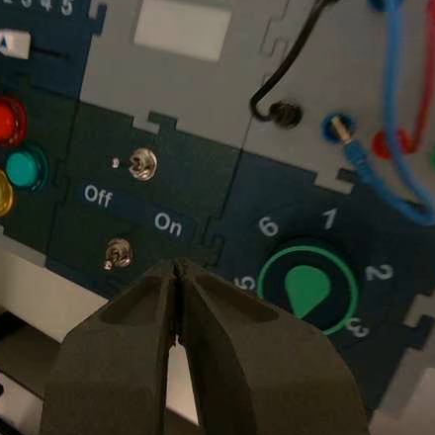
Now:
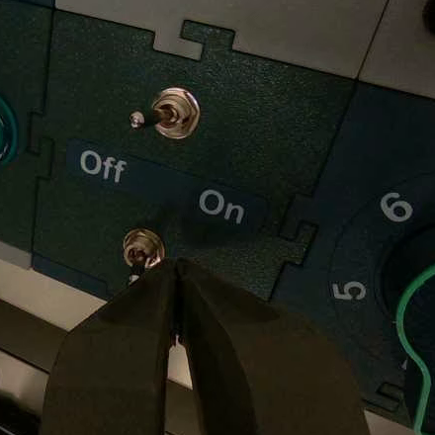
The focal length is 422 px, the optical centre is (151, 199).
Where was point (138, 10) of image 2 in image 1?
[125, 104]
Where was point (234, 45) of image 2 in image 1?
[176, 127]
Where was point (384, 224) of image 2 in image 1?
[262, 238]
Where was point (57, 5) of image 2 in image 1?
[81, 99]
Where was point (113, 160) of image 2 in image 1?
[104, 192]
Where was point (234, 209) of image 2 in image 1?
[176, 226]
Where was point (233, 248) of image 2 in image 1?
[175, 253]
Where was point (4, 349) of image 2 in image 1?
[12, 376]
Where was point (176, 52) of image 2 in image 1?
[145, 129]
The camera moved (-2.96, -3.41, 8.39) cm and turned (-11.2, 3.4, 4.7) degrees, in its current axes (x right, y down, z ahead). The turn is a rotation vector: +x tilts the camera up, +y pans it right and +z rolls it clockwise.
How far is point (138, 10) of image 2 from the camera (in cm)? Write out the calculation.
In image 1: (125, 104)
Lens distortion: small
Without the rotation = (125, 104) rotated by (11.2, -3.4, -4.7) degrees = (85, 15)
Shift in x = 85 - 138 = -53 px
Pixels from centre = 85 - 151 = -66 px
Depth = (focal length * move right - pixels from centre * move ahead) / shift = (422 * (-2.96) - (-66) * 8.39) / (-53) = (-1249.12 - (-553.74)) / (-53) = -695.38 / (-53) = 13.1 cm
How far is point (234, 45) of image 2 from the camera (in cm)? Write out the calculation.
In image 1: (176, 127)
Lens distortion: small
Without the rotation = (176, 127) rotated by (11.2, -3.4, -4.7) degrees = (142, 37)
Shift in x = 142 - 234 = -92 px
Pixels from centre = 142 - 151 = -9 px
Depth = (focal length * move right - pixels from centre * move ahead) / shift = (422 * (-2.96) - (-9) * 8.39) / (-92) = (-1249.12 - (-75.51)) / (-92) = -1173.61 / (-92) = 12.8 cm
